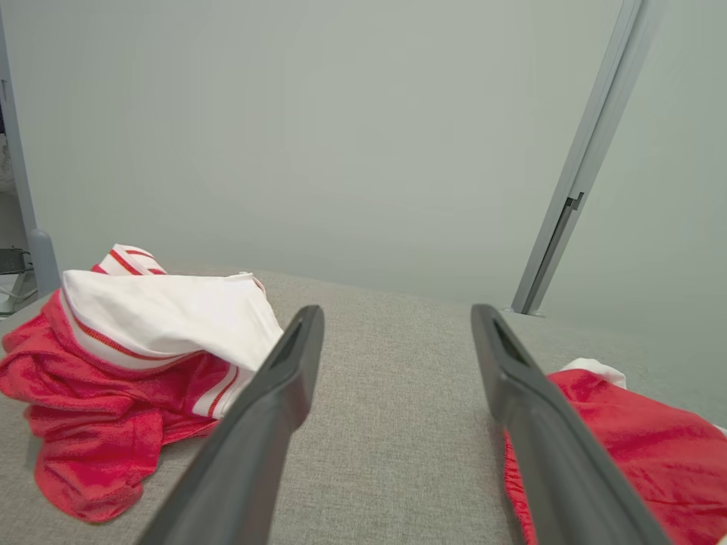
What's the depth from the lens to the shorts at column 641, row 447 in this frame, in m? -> 0.215 meters
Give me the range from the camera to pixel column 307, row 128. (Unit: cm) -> 62.5 centimeters
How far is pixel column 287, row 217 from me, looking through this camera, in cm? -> 69.3 centimeters
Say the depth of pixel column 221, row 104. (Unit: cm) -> 61.7 centimeters
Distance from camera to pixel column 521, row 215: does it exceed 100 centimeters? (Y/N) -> N
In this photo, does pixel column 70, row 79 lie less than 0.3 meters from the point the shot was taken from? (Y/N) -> N
